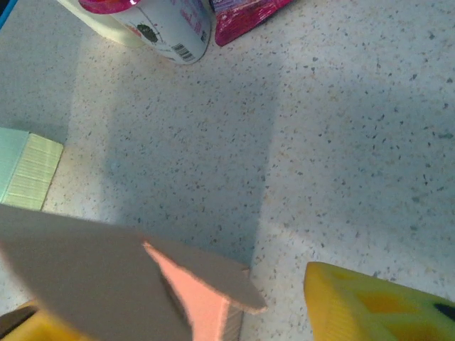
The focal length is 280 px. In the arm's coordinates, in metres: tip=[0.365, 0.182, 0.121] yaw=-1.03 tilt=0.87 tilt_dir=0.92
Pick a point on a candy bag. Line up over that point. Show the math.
Candy bag: at (237, 15)
Going straight down, the gripper lands at: (297, 271)
Error right in the image ≈ -0.029 m
Error up in the image ≈ 0.214 m
Image right, in the arm's axes = (cos(yaw), sin(yaw)) = (cos(-1.03), sin(-1.03)) = (0.515, -0.857)
Image up, in the arm's axes = (-sin(yaw), cos(yaw)) = (0.857, 0.515)
Move = error right × image right + error up × image up = -0.029 × (0.515, -0.857) + 0.214 × (0.857, 0.515) = (0.168, 0.135) m
New position = tip + move = (0.365, 0.182) + (0.168, 0.135) = (0.533, 0.317) m
Distance to move = √(0.168² + 0.135²) = 0.216 m
Lined up already (within 0.02 m)? 0.216 ≥ 0.02, so no
